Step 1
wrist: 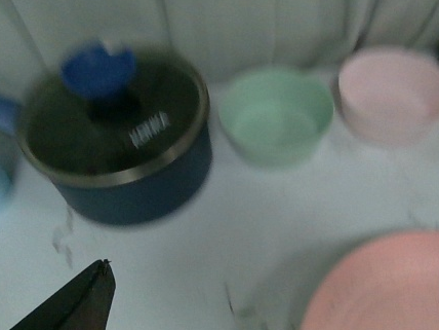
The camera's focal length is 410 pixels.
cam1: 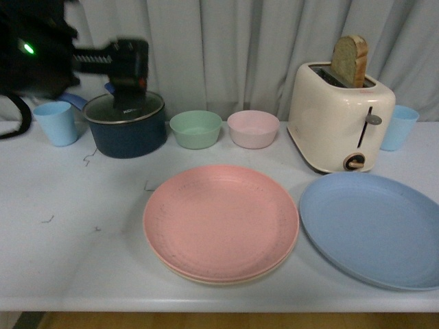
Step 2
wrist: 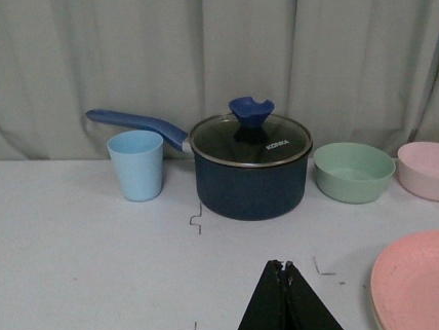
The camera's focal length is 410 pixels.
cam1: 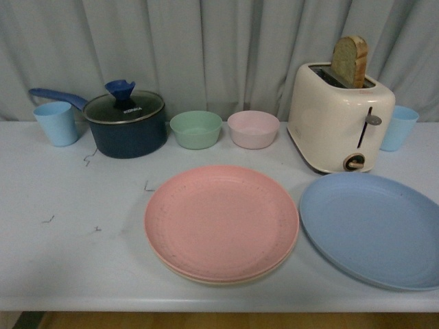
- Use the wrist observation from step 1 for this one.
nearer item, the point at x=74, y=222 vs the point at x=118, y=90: point at x=118, y=90
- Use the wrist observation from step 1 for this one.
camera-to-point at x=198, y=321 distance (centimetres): 33.6
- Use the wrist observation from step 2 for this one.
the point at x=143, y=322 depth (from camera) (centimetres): 40.8
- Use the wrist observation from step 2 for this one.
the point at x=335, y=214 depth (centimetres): 57.0
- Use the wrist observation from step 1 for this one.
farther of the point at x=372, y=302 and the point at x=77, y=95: point at x=77, y=95
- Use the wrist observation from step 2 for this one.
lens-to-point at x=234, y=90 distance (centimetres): 62.4
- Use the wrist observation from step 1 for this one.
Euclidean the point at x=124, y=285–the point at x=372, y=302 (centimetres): 21.1
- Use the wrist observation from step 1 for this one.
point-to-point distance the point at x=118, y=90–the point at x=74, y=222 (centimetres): 14.6
